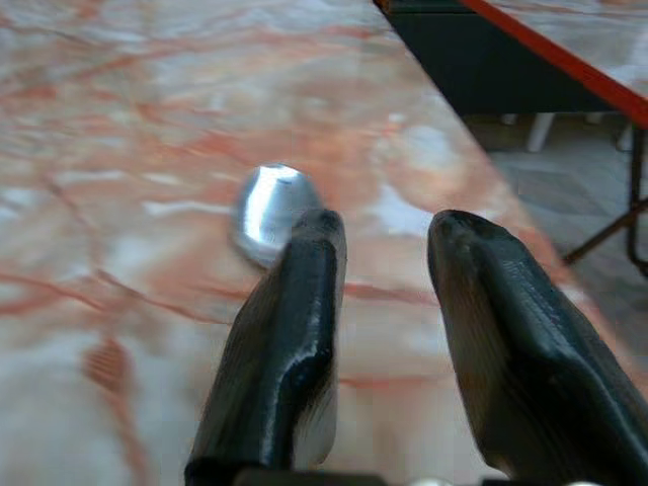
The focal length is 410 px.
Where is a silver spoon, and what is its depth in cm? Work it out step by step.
Pixel: (277, 192)
Endpoints: (238, 246), (301, 173)
Size in the image = √((301 - 238)² + (246 - 173)²) = 96 px
True size ≈ 4.5 cm
Depth = focal length × true size / size in the image = 410 × 4.5 / 96 = 19.2 cm
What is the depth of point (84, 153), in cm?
24.9
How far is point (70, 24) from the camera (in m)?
0.461
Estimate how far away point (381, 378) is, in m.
0.136
